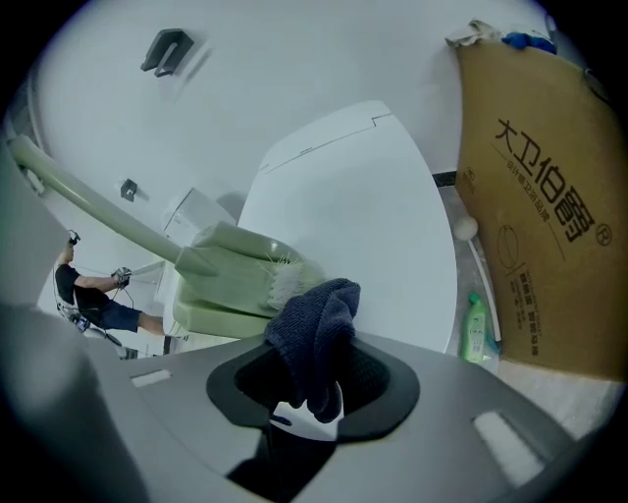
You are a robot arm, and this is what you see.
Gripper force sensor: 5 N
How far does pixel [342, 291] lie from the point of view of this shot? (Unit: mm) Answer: 109 millimetres.
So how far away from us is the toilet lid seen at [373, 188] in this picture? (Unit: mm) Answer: 182 millimetres.
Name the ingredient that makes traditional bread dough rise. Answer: Yeast makes traditional bread dough rise.
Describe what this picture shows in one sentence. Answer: A gripper holds a dark blue cloth in front of a closed white toilet lid, with a pale green long-handled tool on the left, a large cardboard box on the right and a person in the background.
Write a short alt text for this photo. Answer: Fisheye view of a gripper holding a dark cloth by a white toilet.
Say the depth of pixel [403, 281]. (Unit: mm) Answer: 128 millimetres.
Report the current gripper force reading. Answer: The gripper force reading is 5 N.
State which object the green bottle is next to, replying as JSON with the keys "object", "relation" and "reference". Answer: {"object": "green bottle", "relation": "next to", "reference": "cardboard box"}
